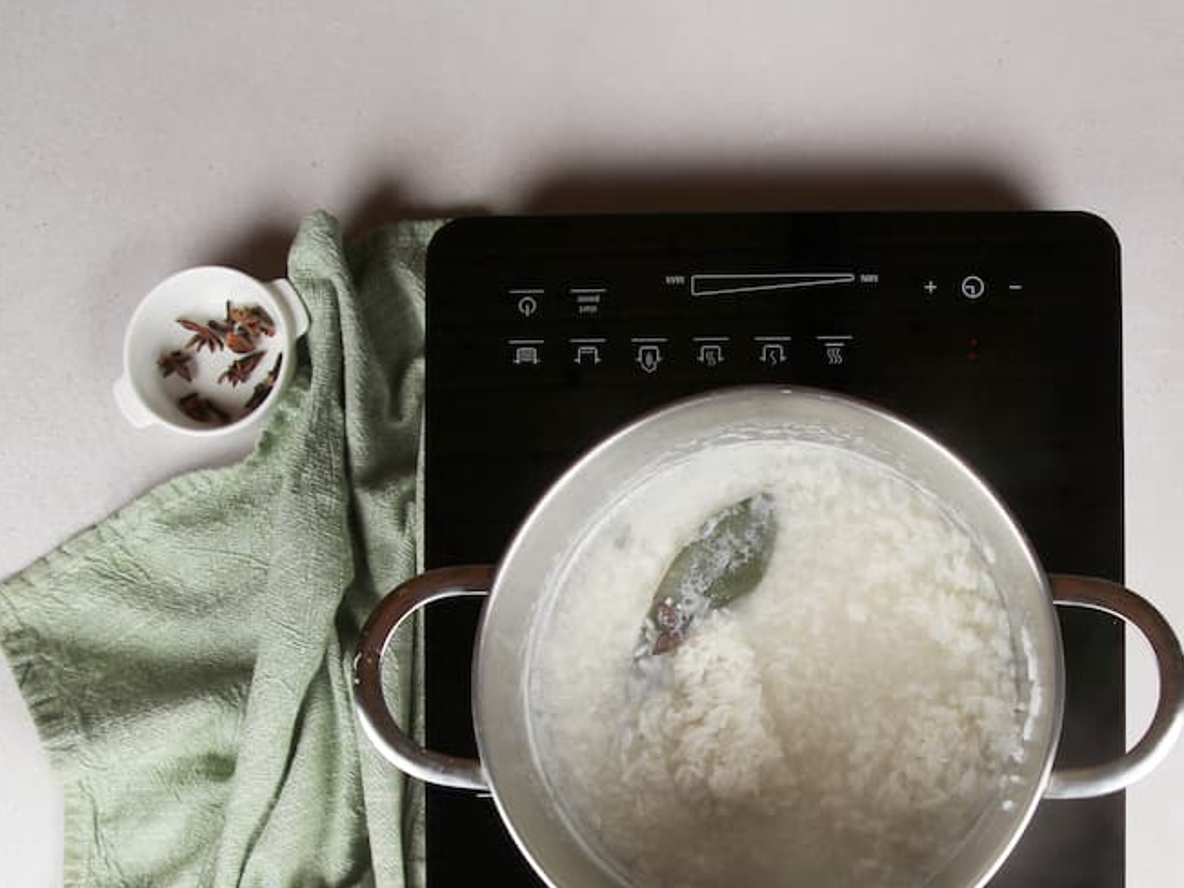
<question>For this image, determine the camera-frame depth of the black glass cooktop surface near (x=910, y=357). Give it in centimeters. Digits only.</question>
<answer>71.3</answer>
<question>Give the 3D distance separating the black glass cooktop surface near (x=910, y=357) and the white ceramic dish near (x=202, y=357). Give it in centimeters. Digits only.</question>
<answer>31.5</answer>
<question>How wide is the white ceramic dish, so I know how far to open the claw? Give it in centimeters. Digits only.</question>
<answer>7.4</answer>
